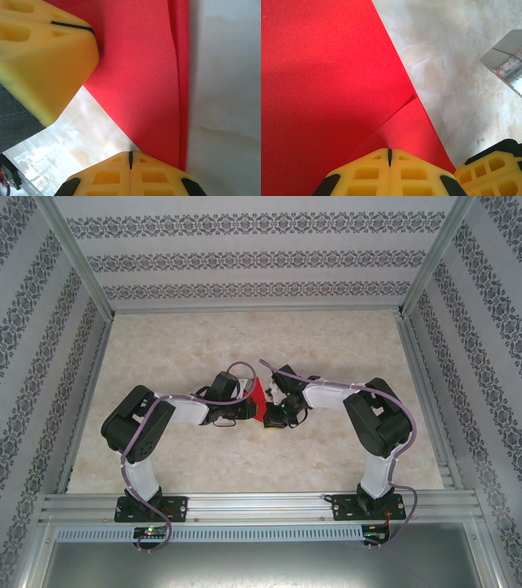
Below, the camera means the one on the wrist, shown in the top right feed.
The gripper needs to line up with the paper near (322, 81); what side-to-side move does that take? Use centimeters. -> 3.4cm left
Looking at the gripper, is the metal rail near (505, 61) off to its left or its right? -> right
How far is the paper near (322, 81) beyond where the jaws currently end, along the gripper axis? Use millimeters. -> approximately 6mm
